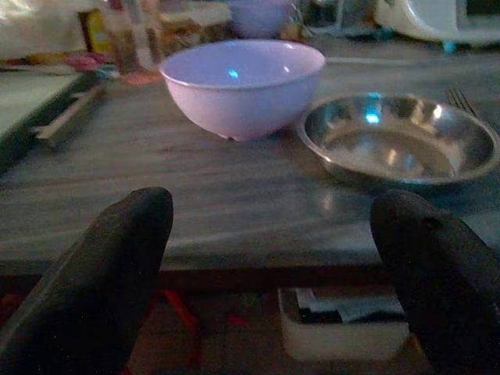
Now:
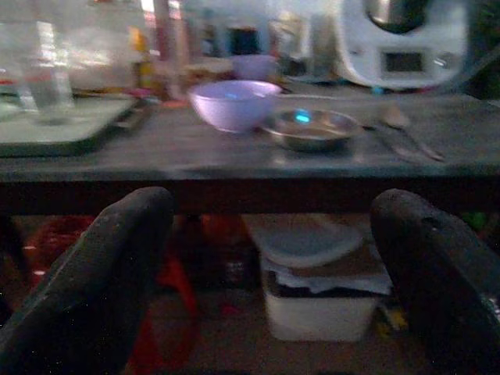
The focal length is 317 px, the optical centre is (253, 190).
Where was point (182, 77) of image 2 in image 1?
[152, 35]
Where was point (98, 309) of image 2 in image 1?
on the gripper
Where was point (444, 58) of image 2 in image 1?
out of view
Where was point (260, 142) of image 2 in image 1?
[296, 169]
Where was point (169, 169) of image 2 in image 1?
hidden
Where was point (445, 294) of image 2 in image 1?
on the gripper
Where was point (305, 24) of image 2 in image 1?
out of view
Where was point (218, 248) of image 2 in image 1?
hidden
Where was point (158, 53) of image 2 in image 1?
out of view
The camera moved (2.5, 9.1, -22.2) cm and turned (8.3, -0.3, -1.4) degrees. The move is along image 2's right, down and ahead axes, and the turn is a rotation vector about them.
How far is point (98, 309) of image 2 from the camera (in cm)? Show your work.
Match in image 1: it moves with the camera, so can't triangulate
Depth: about 5.8 cm
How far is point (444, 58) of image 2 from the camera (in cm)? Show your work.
Match in image 1: out of view, so can't triangulate
Depth: about 73.2 cm
